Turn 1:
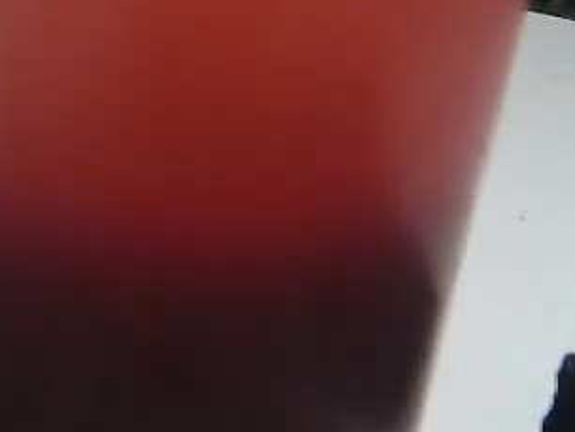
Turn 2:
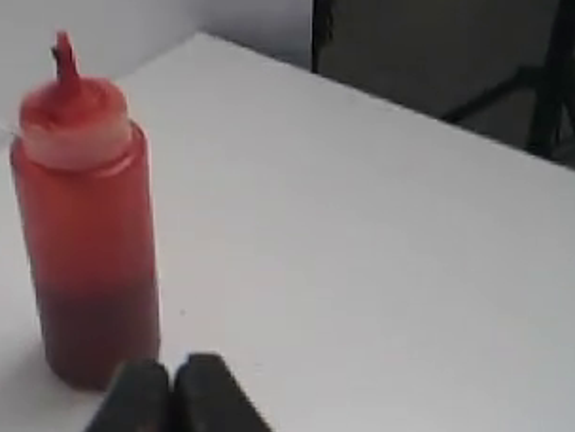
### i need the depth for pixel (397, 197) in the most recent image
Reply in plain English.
That's 65.5cm.

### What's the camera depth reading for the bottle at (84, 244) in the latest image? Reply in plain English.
Estimated at 42.5cm.

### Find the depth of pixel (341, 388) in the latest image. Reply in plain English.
Depth: 52.1cm.

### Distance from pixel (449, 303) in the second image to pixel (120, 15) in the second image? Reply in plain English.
My estimate is 36.3cm.

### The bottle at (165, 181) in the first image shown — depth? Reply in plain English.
I'd say 7.3cm.

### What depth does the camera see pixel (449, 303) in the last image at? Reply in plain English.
I'd say 57.7cm.

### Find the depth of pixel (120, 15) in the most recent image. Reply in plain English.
It's about 75.4cm away.

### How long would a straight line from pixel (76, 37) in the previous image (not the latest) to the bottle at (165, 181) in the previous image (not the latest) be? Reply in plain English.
Around 1.3cm, point to point.

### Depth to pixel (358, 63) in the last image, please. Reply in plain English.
It's roughly 231.2cm from the lens.

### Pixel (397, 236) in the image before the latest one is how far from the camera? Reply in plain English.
Its depth is about 8.6cm.

